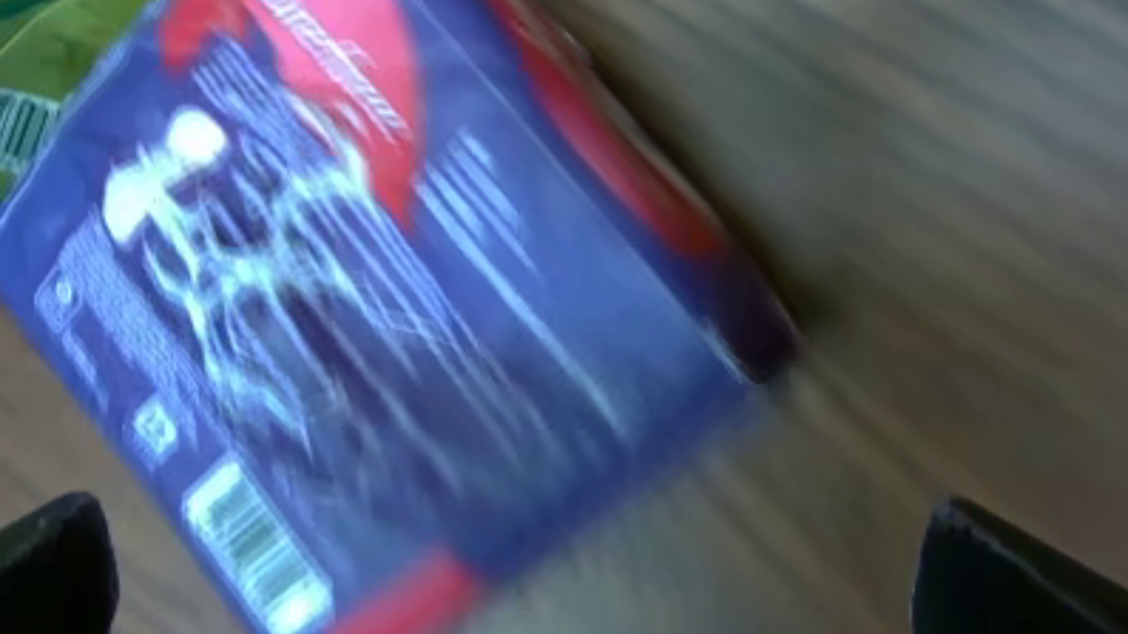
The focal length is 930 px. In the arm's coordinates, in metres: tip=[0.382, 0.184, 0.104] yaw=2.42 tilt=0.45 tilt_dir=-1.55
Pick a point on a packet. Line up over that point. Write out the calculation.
Packet: pixel (399, 314)
Where the gripper would land: (618, 396)
Gap right in the image: about -0.038 m
Gap up in the image: about 0.010 m
Image right, in the arm's axes = (cos(yaw), sin(yaw)) = (cos(2.42), sin(2.42)) = (-0.751, 0.661)
Image up, in the arm's axes = (-sin(yaw), cos(yaw)) = (-0.661, -0.751)
Move = gap right * image right + gap up * image up = -0.038 * (-0.751, 0.661) + 0.010 * (-0.661, -0.751) = (0.022, -0.033) m
Goal = tip + move = (0.382, 0.184) + (0.022, -0.033) = (0.404, 0.151) m
Distance to move = sqrt(0.022^2 + (-0.033)^2) = 0.040 m
Lined up before moving (within 0.02 m)? 0.040 >= 0.02, so no
